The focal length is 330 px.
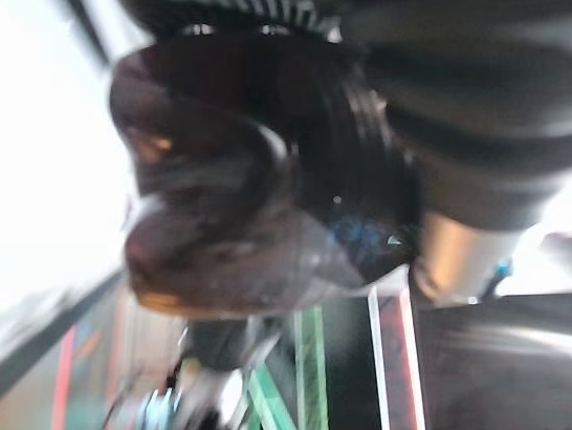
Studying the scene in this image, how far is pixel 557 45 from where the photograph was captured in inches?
1.76

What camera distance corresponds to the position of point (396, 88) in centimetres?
6.1

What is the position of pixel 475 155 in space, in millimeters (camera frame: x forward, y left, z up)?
(62, -35, 11)

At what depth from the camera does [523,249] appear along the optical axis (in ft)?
0.262

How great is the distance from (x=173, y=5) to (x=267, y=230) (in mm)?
56

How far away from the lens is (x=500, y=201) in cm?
6.9

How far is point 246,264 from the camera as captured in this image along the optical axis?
0.083 meters

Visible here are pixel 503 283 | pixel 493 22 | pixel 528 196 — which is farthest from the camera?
pixel 503 283

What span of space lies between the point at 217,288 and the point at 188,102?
0.047 metres

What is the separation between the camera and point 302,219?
8.6 cm

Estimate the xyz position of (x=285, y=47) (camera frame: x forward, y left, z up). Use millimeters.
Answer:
(83, 0, 41)

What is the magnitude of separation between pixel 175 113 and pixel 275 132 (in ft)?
0.081

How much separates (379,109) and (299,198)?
3.0 cm

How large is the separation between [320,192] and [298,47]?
3.6 cm

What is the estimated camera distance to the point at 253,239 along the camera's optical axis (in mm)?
83

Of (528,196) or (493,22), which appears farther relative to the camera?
(528,196)

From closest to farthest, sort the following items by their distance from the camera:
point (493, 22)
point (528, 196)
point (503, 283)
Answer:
point (493, 22) < point (528, 196) < point (503, 283)

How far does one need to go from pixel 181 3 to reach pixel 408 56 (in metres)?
0.052

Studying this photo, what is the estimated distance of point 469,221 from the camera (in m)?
0.077

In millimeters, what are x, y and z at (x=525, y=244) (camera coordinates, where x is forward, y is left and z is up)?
(78, -56, -7)

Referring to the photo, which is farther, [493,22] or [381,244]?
[381,244]

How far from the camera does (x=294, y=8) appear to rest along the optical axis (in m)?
0.076

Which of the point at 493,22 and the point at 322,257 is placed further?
the point at 322,257
